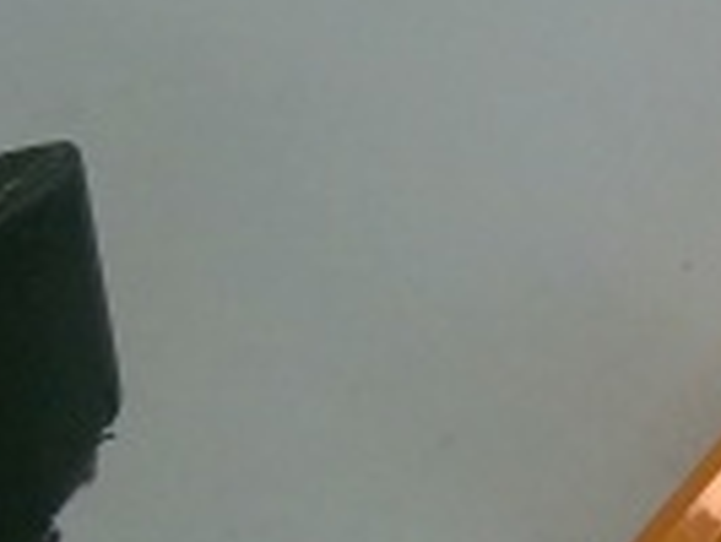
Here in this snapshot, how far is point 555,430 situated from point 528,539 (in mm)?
19

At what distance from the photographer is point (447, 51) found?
261 millimetres

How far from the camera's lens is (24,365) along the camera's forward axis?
0.271 feet

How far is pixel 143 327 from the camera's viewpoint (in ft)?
0.794

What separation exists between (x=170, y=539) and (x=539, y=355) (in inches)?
2.74

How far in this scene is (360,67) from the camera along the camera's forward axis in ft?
0.872

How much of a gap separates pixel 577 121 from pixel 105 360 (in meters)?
0.164

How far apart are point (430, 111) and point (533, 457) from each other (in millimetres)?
85

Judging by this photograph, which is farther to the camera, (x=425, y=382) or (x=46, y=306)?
(x=425, y=382)

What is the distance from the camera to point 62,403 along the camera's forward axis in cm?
8.6

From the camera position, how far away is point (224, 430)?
0.730ft

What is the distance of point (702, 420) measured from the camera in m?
0.193

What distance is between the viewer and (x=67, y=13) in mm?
306

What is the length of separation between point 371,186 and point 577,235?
0.046 m

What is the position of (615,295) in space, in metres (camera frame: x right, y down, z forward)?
(0.047, 0.005, 0.212)

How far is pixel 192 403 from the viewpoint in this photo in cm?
22.8

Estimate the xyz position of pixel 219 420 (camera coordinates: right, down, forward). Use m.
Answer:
(-0.024, 0.026, 0.224)

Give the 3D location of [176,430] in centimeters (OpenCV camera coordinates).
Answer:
(-3.2, 2.8, 22.6)
